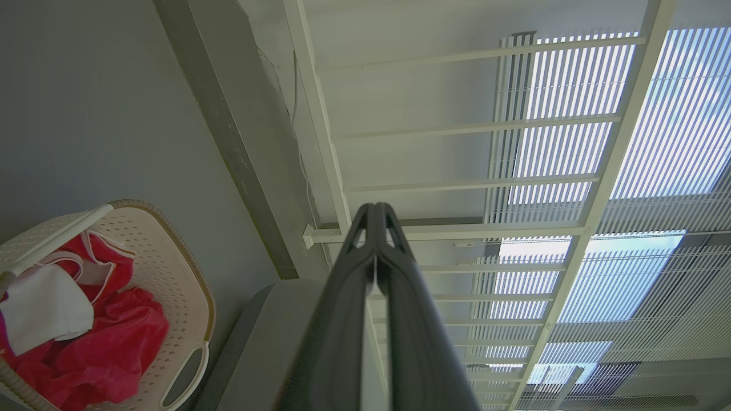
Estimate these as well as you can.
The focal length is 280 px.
If I'm looking through this camera, how far away is the spot at pixel 469,249 (centimetres)? 110.7 centimeters
How much distance separates the camera from the spot at pixel 569,100 (centimetres)? 79.1 centimeters
The spot at pixel 160,55 — depth (centimetres)? 54.4 centimeters
what is distance of the spot at pixel 74,370 to the camera
[centimetres] 29.0 centimeters
Can you tell if the spot at pixel 458,157 is closer to the camera than the spot at pixel 637,379? Yes or no? yes
Are the camera and the spot at pixel 501,278 separated by more than 200 centimeters? Yes or no? no
